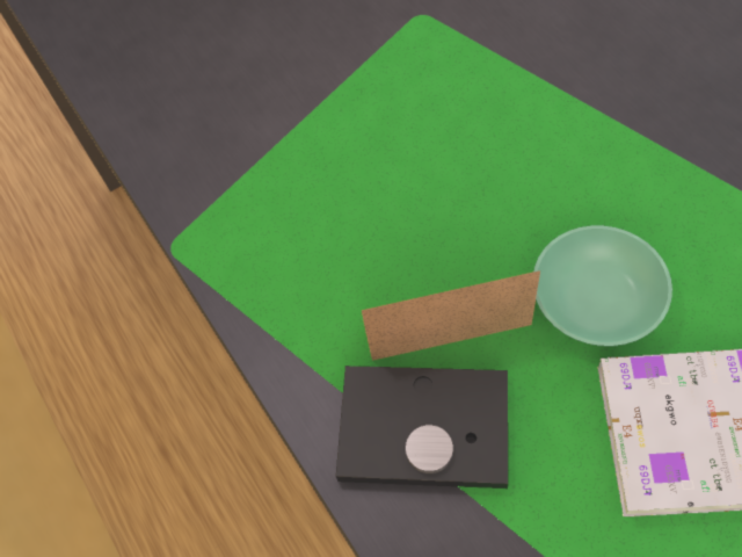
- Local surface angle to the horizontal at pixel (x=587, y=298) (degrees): 0
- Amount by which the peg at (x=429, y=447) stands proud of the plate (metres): 0.007
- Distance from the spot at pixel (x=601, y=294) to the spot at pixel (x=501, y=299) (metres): 0.110
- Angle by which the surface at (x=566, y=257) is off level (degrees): 46
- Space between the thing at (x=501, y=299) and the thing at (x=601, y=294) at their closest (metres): 0.004
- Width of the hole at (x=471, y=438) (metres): 0.009
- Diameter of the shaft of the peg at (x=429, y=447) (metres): 0.036
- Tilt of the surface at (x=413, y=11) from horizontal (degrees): 1
